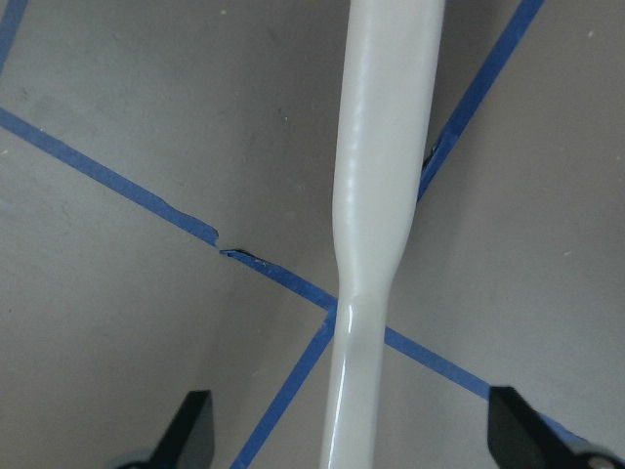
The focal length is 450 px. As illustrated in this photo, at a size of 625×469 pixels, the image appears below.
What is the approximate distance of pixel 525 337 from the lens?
0.27 meters

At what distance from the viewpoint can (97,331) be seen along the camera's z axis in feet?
0.93

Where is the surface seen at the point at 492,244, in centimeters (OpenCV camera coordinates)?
(9.9, 0.8, 25.6)

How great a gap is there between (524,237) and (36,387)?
32.0cm

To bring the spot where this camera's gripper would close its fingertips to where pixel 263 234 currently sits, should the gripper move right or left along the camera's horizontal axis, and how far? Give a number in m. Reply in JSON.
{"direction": "left", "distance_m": 0.043}

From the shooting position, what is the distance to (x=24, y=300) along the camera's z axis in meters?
0.28

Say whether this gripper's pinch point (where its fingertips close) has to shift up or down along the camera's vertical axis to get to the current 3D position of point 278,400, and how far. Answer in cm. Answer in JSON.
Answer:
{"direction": "down", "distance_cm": 4.7}

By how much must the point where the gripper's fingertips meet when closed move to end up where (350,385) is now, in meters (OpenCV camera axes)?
(0.003, 0.008, 0.041)

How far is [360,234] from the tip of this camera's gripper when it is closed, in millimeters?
73

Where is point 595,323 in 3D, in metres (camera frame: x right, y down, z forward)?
(0.162, 0.054, 0.262)

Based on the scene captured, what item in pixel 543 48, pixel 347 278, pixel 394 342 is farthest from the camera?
pixel 394 342

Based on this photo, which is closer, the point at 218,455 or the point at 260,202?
the point at 260,202

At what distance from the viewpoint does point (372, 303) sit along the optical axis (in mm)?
203

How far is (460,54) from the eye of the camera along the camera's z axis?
23.4cm

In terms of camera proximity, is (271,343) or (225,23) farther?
(271,343)

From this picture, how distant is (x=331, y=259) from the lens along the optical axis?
26.3 cm

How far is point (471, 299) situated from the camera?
264 millimetres

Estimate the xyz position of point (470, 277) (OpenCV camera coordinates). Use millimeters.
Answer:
(88, 27, 261)

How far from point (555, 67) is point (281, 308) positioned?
0.20m

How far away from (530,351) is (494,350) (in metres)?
0.02

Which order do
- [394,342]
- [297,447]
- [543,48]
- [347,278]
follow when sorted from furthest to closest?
[297,447], [394,342], [543,48], [347,278]

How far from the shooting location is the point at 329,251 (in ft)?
0.86

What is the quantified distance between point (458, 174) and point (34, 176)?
9.56 inches

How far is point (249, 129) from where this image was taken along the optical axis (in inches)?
9.81

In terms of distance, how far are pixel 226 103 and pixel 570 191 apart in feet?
0.64

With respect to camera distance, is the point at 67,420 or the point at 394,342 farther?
the point at 67,420

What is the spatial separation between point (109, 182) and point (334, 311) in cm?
15.1
